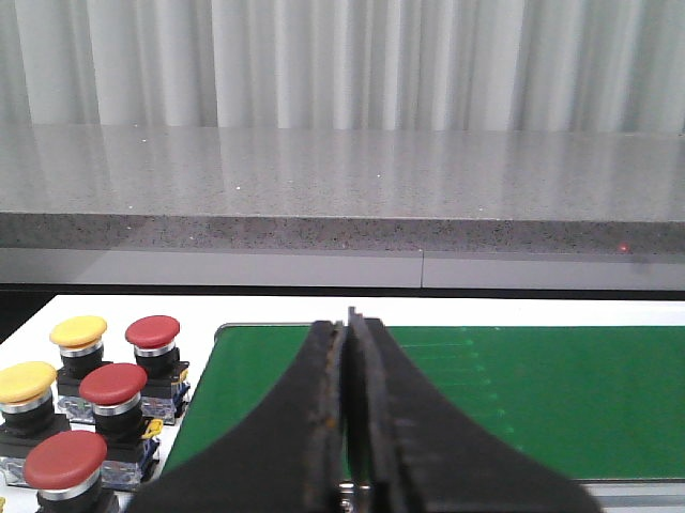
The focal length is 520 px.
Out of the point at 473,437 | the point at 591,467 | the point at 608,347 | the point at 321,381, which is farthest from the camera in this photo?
the point at 608,347

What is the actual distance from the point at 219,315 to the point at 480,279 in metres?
0.29

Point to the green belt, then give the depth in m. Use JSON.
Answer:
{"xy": [535, 397], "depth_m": 0.323}

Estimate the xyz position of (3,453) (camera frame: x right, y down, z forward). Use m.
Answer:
(-0.214, 0.139, 0.332)

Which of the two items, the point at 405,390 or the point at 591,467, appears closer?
the point at 405,390

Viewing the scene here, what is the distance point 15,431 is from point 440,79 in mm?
898

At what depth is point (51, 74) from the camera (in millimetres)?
1030

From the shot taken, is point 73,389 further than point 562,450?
Yes

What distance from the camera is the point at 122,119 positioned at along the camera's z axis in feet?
3.43

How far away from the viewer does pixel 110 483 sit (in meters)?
0.34

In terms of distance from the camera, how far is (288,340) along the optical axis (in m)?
0.38

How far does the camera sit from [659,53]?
98.9 cm

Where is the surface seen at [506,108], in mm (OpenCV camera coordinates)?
(317, -242, 1023)

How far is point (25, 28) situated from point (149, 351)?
0.90 metres

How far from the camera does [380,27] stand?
1.00 m

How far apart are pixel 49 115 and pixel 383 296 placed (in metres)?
0.83

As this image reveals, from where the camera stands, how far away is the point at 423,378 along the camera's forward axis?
0.294 ft

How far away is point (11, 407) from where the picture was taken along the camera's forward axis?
1.038 ft
